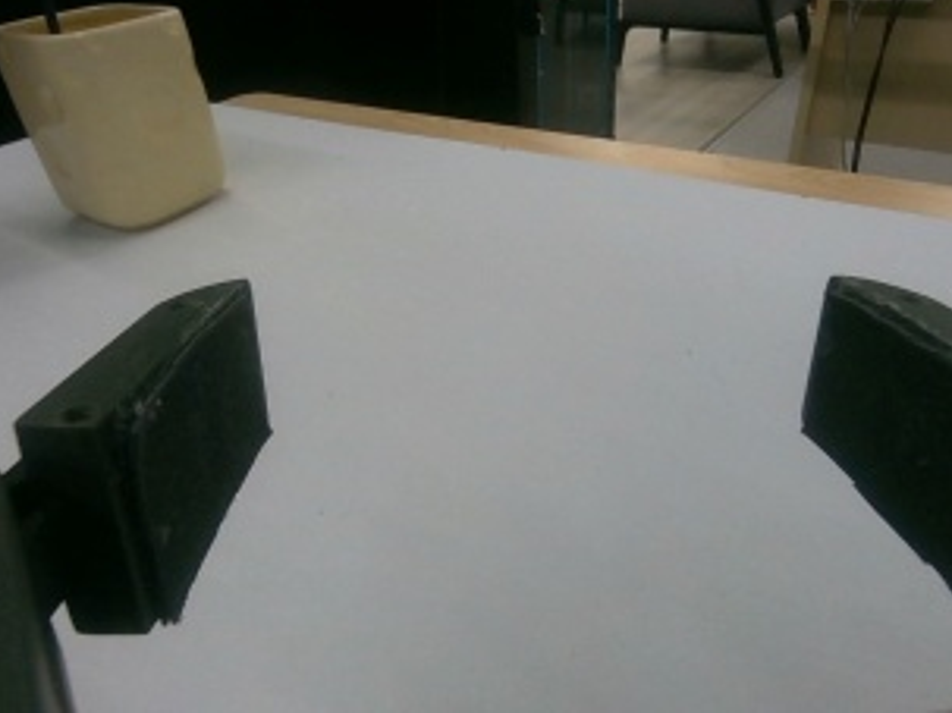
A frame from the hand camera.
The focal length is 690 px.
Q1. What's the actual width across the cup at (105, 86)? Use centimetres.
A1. roughly 10.0 cm

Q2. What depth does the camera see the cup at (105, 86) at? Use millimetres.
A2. Looks like 358 mm.

